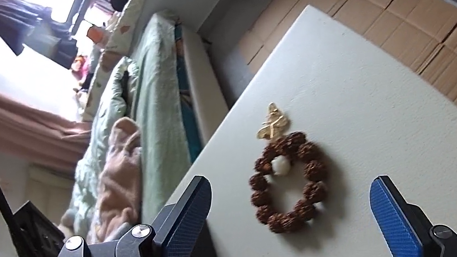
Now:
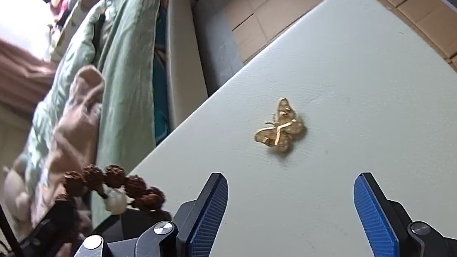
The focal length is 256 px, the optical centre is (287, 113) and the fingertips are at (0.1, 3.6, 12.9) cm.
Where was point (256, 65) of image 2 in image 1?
[256, 83]
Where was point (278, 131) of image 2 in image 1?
[272, 127]
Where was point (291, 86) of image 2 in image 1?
[286, 95]
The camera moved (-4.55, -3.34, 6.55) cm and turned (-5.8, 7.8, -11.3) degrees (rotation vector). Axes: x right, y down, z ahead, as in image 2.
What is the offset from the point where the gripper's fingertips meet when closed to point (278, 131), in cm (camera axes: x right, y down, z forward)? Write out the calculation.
Match in image 1: (272, 127)
Lens distortion: small
Without the rotation = (272, 127) rotated by (5.8, -7.8, 11.3) degrees = (237, 94)
Shift in x = 237 - 278 = -41 px
Pixels from centre = 237 - 287 = -50 px
Depth = (focal length × move right - pixels from centre × move ahead) / shift = (256 × (-4.55) - (-50) × 6.55) / (-41) = (-1164.8 - (-327.5)) / (-41) = -837.3 / (-41) = 20.4 cm
Right of the camera = (x - centre x) × depth / focal length = (278 - 287) × 20.4 / 256 = -0.7 cm
Down from the camera = (y - centre y) × depth / focal length = (131 - 113) × 20.4 / 256 = 1.4 cm
Offset = (right, down, depth) - fingertips = (-0.7, 1.4, 20.4) - (0.1, 3.6, 12.9) = (-0.8, -2.2, 7.5) cm
Would closing now pinch that exact spot? no
